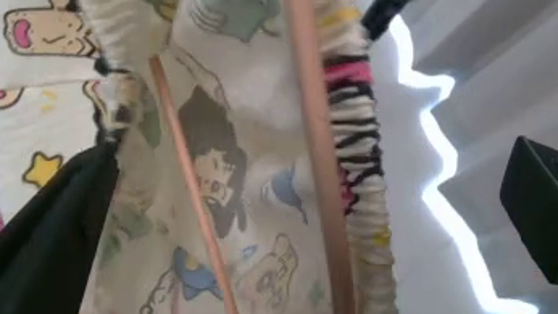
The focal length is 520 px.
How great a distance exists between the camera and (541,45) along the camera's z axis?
1033 mm

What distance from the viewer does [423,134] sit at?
1.294 meters

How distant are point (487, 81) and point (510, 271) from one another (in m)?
0.424

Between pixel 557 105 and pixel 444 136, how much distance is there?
324 mm

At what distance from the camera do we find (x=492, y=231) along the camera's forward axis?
118.1 cm

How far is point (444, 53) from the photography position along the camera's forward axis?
1.288 metres

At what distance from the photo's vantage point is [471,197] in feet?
3.975

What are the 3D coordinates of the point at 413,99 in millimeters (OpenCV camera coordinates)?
(334, -148, 1324)

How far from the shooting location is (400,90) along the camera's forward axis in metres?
1.323

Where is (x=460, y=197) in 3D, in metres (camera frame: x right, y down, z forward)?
(0.422, 0.093, 1.232)

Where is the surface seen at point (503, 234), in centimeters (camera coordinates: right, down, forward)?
(49.2, 16.9, 115.5)

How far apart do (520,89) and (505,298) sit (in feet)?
1.528

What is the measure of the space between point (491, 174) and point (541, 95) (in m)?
0.203

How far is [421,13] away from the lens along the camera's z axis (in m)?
1.342

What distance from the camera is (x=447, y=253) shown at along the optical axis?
3.936 feet

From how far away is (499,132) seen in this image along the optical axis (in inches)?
45.40
